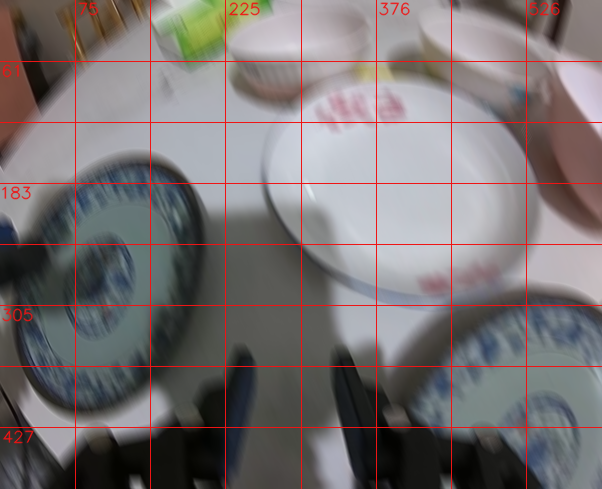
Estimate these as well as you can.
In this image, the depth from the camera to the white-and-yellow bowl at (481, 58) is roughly 22.0cm.
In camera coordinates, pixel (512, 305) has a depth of 13.1cm.
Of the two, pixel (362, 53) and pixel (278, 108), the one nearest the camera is pixel (362, 53).
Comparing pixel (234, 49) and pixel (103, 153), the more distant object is pixel (103, 153).
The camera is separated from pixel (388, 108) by 21.2cm.
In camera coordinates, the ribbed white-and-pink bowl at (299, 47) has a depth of 25.3cm.
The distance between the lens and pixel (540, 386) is 12.2cm.
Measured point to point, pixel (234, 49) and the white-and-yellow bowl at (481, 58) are 22.3cm apart.
